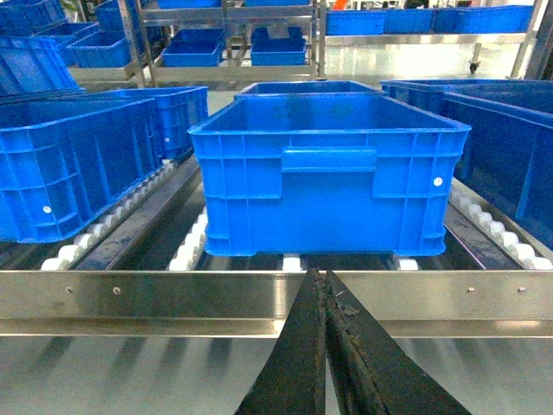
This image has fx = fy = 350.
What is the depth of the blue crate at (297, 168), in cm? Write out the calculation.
Actual size: about 29.2 cm
Endpoints: (201, 169), (454, 168)
Size in the image = sqrt((454 - 201)^2 + (169 - 168)^2) = 253 px
Distance = focal length * actual size / size in the image = 350 * 29.2 / 253 = 40.4 cm
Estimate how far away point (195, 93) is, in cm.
102.2
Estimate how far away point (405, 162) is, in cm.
39.3
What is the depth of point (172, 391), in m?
0.699
